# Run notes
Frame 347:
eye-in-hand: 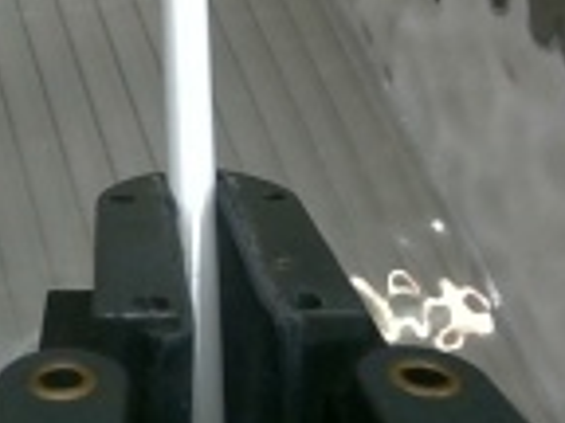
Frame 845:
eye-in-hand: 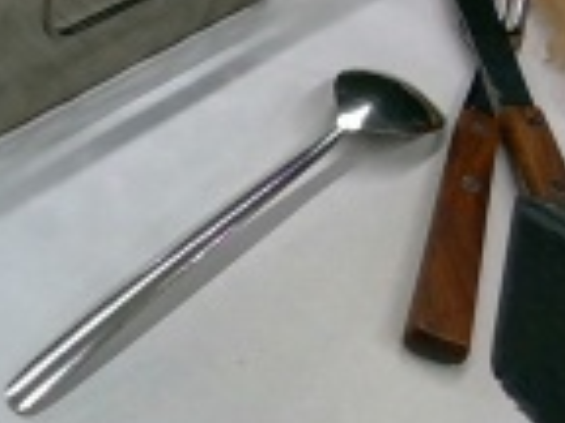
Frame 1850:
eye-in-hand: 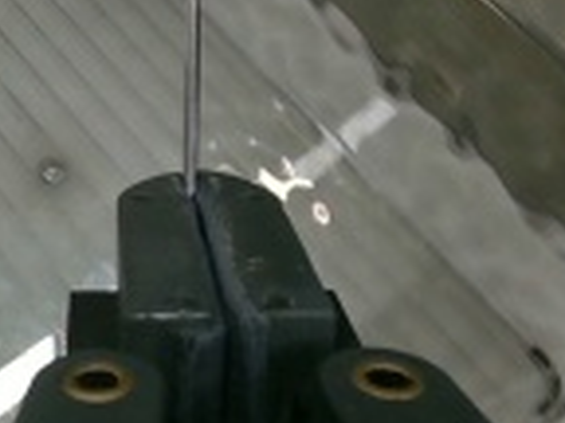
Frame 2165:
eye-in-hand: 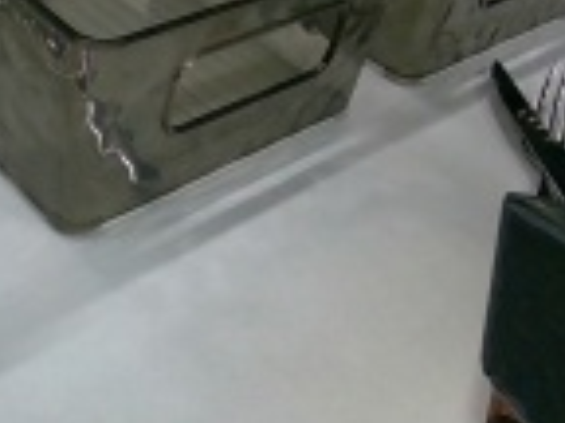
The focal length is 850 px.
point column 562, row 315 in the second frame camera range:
9.3 cm
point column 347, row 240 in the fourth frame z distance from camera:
31.0 cm
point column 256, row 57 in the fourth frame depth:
37.7 cm
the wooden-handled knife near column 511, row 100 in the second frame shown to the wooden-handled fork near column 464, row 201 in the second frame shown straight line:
5.7 cm
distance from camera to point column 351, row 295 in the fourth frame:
28.9 cm
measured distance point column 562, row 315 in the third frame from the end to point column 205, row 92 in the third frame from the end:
20.8 cm
